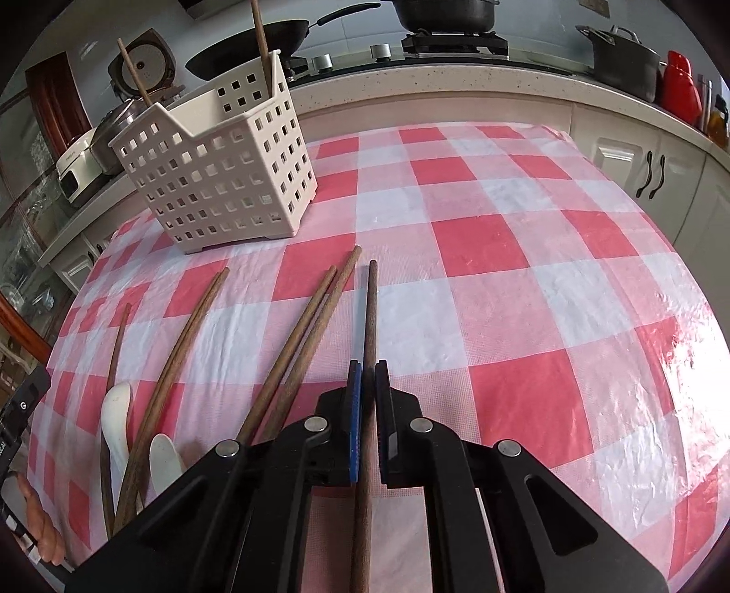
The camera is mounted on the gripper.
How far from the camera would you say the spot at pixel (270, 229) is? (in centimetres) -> 21.3
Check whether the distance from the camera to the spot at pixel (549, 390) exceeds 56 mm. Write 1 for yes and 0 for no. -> 1
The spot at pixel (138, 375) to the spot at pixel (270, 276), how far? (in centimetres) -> 13.7
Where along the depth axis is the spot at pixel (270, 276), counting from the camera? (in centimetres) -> 19.4
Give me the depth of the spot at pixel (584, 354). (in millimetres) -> 114
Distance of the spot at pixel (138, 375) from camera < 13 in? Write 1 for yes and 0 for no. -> 1
